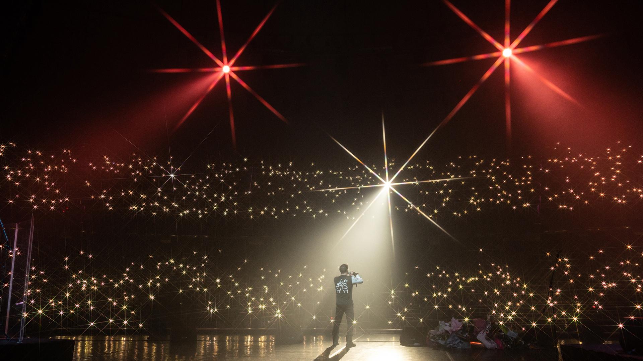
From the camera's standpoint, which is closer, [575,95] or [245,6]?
[245,6]

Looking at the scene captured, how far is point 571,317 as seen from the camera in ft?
21.6

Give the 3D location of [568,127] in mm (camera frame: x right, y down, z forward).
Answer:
(4641, -990, 7641)

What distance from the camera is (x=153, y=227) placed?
8117 millimetres

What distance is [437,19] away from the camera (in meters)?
6.72

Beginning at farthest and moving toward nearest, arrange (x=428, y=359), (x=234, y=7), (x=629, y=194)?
(x=629, y=194)
(x=234, y=7)
(x=428, y=359)

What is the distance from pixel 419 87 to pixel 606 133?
344cm

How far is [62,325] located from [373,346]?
6.66 m

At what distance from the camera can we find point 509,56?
7074 mm

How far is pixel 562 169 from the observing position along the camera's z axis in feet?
24.9

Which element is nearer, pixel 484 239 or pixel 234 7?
pixel 234 7

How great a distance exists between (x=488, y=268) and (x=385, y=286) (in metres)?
2.19

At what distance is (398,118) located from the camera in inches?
324

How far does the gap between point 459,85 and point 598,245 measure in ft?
13.9

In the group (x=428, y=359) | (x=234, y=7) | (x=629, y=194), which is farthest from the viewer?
(x=629, y=194)

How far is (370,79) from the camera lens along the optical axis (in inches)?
308

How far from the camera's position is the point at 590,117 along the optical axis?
7.47 m

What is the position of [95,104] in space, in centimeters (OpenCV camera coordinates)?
(-396, -134, 715)

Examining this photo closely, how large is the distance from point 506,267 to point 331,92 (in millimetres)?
4823

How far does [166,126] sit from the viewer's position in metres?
7.97

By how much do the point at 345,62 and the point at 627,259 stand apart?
21.4ft

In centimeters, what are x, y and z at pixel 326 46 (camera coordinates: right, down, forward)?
(8, -243, 736)
